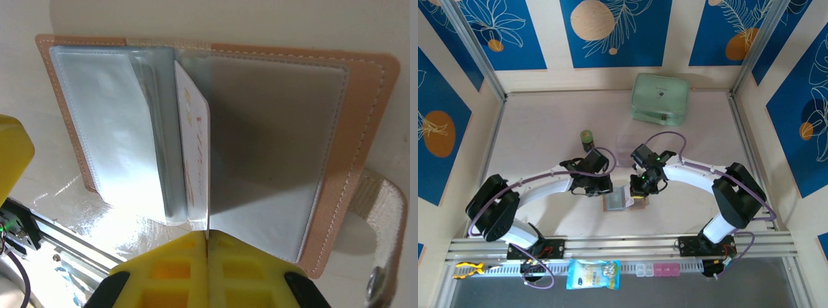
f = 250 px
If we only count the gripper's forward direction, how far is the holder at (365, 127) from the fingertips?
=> 1.2 cm
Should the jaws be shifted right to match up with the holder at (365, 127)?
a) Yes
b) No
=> a)
